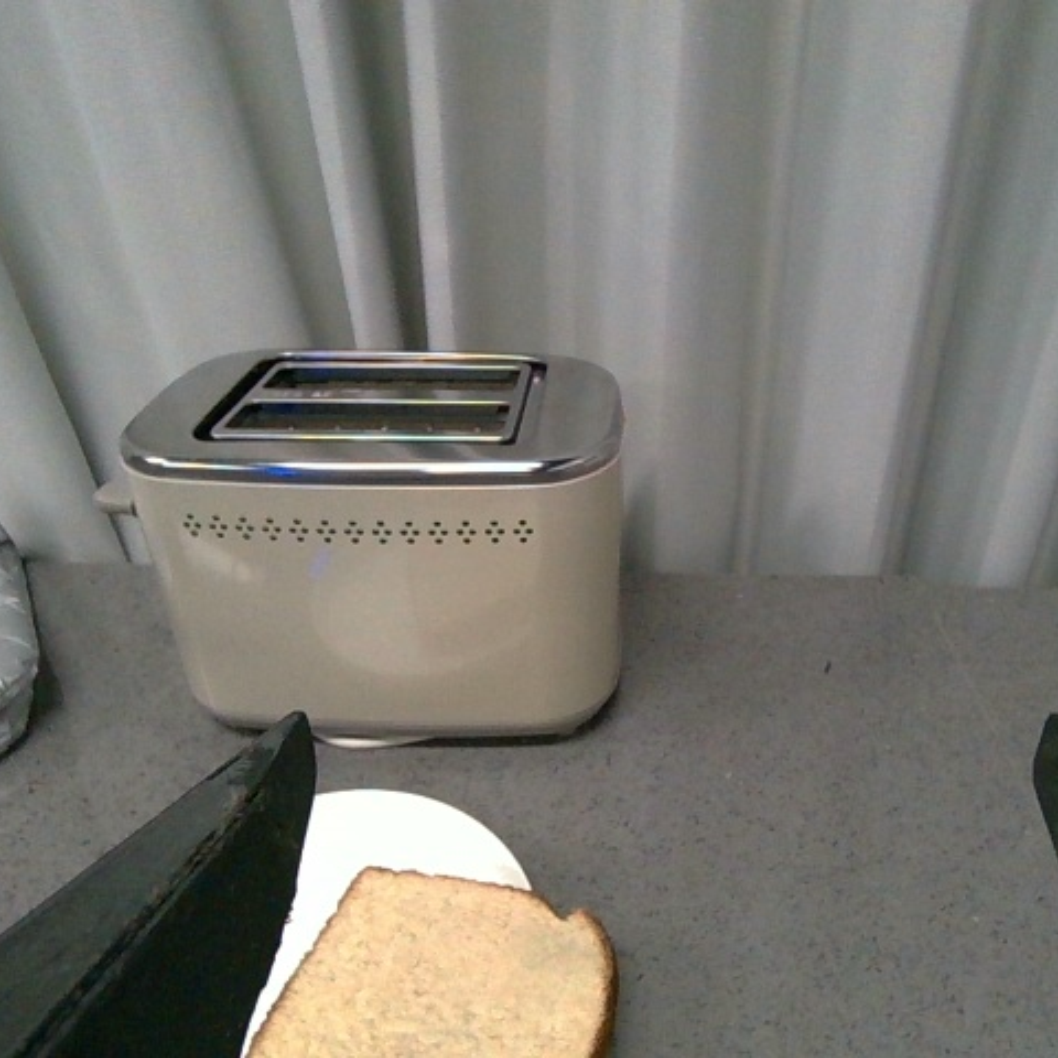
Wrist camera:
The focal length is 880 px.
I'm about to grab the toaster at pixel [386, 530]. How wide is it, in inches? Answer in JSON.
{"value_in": 9}
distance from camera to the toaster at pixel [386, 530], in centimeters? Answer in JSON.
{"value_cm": 42}
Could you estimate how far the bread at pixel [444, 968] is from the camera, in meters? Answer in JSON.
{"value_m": 0.36}
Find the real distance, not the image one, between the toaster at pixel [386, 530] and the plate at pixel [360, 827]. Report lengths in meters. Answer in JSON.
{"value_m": 0.15}
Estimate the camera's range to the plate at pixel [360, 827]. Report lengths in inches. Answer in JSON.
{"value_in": 17}
